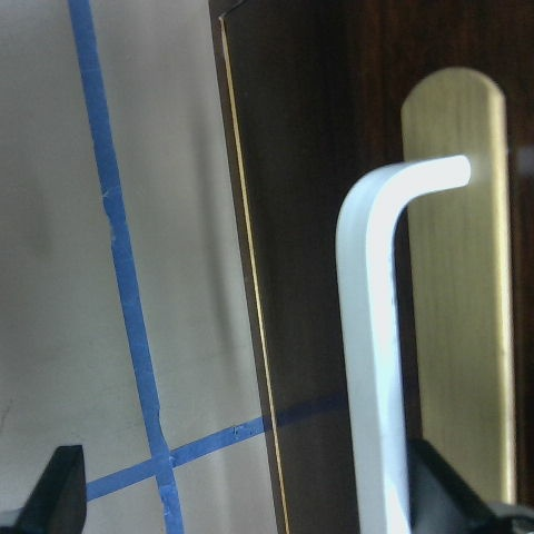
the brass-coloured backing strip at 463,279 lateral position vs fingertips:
right 0.056 metres
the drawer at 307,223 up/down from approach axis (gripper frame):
up 0.070 metres
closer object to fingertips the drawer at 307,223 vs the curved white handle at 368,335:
the curved white handle
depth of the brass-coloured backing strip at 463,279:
0.132 metres
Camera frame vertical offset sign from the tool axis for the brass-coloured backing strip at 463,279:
up
